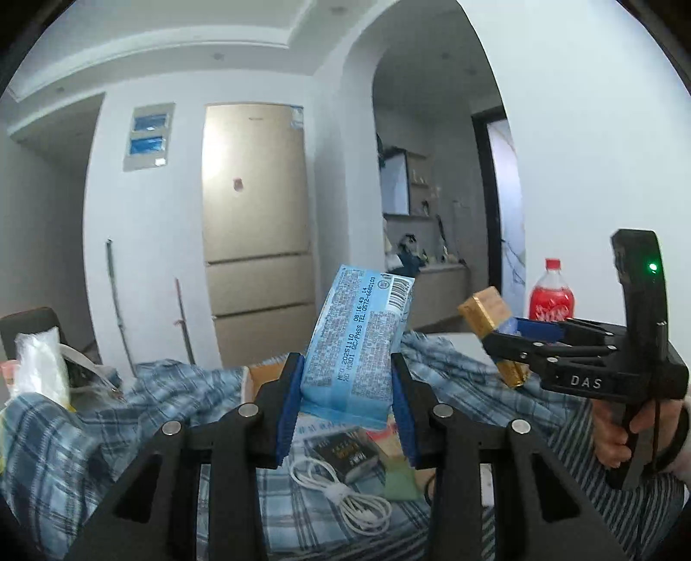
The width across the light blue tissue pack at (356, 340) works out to 34mm.
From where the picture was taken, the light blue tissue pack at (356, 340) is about 110mm away.
